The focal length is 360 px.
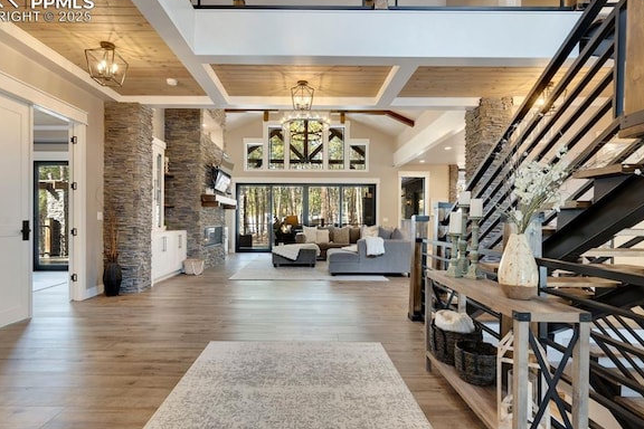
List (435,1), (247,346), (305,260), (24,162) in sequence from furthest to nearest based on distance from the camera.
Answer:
(305,260), (435,1), (24,162), (247,346)

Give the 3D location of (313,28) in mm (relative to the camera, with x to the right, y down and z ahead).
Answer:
(-93, -1960, 3828)

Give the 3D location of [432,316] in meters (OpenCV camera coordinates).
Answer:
(0.85, 0.79, 2.78)

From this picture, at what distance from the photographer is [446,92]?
521cm

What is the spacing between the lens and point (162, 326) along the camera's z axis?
12.0ft

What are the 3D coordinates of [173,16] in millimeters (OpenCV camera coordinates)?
(-1333, -1780, 3226)

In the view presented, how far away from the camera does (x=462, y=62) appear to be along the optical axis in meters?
3.92

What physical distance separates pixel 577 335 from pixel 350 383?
1.41 meters

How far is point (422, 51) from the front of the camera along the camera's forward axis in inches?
151

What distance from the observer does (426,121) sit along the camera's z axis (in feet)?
29.1

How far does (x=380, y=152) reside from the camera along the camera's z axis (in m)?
12.4

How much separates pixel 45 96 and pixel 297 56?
294 centimetres

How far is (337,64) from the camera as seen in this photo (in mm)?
4026

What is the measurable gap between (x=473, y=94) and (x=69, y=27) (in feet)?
16.3

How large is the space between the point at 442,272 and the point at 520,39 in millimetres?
2800

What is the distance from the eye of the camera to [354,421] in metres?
1.99

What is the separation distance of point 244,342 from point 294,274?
161 inches

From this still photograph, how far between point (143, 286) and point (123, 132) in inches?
92.6

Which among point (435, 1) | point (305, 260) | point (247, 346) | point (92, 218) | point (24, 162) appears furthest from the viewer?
point (305, 260)

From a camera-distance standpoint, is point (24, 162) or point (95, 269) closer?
point (24, 162)

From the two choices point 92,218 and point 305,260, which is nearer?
point 92,218

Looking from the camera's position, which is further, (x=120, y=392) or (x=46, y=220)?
(x=46, y=220)

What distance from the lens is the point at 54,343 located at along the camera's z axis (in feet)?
10.3
